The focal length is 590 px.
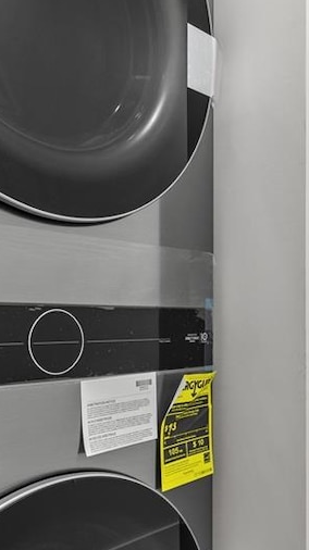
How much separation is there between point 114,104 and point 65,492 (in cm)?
51

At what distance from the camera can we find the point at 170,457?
0.87 meters

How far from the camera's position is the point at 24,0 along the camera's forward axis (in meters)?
0.71

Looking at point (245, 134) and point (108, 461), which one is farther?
point (245, 134)

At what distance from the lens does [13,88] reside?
0.69 m

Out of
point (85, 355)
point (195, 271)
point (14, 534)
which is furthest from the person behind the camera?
point (195, 271)

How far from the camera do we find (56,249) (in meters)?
0.73

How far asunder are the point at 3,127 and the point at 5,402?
308mm

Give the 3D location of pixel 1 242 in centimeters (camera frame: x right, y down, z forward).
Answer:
(-17, -3, 68)

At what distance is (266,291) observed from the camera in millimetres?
939

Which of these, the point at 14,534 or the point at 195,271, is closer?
the point at 14,534

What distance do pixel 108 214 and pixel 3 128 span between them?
18 centimetres

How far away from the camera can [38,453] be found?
26.8 inches

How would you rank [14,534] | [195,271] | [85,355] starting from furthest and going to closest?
[195,271]
[85,355]
[14,534]

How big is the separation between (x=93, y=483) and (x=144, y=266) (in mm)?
308

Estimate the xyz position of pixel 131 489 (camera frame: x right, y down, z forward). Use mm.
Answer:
(-32, 294, 777)

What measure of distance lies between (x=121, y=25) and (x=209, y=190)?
0.96ft

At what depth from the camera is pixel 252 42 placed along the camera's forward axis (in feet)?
3.25

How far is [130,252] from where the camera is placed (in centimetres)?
83

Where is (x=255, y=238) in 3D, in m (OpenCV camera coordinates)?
(0.16, -0.06, 0.96)

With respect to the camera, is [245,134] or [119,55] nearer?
[119,55]

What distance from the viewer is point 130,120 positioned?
0.83 m

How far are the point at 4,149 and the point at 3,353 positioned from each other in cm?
23
